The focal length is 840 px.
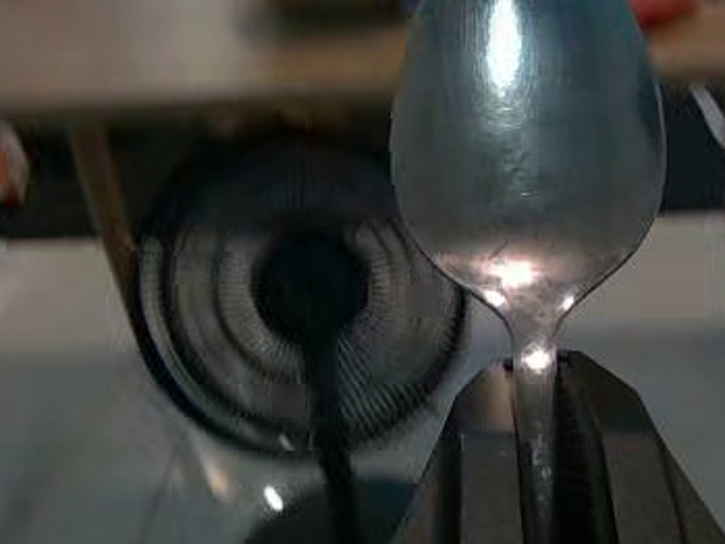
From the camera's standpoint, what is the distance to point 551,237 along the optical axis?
0.400 ft

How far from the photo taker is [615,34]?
129 mm

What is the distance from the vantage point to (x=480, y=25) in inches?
5.03

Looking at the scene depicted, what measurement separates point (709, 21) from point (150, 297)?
54.7 centimetres

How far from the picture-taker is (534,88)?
123 mm

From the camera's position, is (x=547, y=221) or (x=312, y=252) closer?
(x=547, y=221)

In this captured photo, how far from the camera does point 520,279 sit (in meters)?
0.12

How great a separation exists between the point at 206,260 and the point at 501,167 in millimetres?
735

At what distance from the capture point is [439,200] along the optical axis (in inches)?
5.07

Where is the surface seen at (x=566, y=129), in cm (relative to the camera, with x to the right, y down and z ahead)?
(3.0, -2.1, 12.2)

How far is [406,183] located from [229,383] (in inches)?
28.75

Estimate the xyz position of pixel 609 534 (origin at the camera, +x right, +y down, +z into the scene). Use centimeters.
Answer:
(2.1, 2.3, 7.2)

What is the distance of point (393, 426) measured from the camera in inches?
32.13

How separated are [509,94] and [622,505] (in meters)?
0.07

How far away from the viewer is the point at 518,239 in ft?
0.40

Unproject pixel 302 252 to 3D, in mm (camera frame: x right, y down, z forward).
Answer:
(-56, -19, 820)

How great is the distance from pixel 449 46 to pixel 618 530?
82 mm

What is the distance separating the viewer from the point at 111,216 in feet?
4.37
